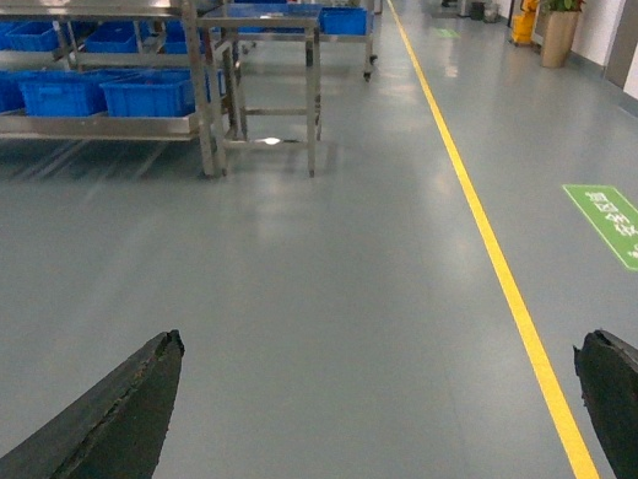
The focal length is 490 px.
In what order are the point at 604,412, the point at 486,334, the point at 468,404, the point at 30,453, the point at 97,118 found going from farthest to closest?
1. the point at 97,118
2. the point at 486,334
3. the point at 468,404
4. the point at 604,412
5. the point at 30,453

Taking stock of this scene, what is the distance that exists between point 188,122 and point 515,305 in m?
1.626

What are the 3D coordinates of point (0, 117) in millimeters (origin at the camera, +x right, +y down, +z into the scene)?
(-1492, -573, 2334)

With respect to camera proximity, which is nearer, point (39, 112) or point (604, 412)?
point (604, 412)

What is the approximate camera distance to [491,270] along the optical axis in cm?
184.4

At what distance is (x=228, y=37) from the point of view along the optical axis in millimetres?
2635

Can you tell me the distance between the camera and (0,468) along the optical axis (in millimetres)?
65

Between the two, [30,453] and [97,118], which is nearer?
[30,453]

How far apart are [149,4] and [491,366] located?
6.221 ft

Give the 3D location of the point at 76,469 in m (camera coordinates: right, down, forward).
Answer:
(-0.032, 0.030, 0.066)

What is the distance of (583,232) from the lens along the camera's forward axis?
6.819 feet

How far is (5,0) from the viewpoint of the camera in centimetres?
204.9

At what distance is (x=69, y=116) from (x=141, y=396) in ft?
8.554

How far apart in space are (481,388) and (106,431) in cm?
143.2

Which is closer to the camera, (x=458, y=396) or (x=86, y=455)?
(x=86, y=455)

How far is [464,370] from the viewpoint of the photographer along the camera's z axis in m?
1.423

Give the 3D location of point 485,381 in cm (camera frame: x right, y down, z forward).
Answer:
(46.9, 40.2, 138.5)

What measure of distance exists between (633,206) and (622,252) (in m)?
0.464

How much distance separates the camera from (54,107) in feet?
7.747

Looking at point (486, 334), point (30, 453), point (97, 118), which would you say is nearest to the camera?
point (30, 453)

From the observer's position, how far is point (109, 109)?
2.315m

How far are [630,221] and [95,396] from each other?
2524 millimetres

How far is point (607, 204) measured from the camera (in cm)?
230.4
